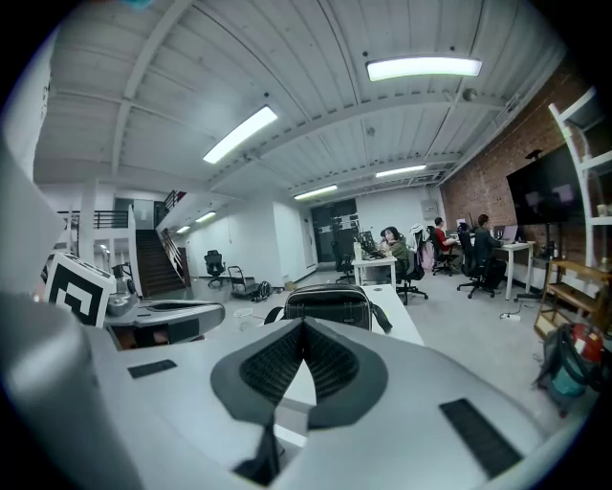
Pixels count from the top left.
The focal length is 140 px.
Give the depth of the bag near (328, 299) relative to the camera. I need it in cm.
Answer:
~38.5 cm
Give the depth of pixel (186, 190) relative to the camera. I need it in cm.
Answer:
~240.8 cm
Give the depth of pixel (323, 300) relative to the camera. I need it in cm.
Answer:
~38.8 cm
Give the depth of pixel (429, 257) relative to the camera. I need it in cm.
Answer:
~172.6 cm
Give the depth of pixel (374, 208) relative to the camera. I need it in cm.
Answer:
~435.3 cm
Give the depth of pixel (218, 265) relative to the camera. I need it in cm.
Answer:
~384.3 cm
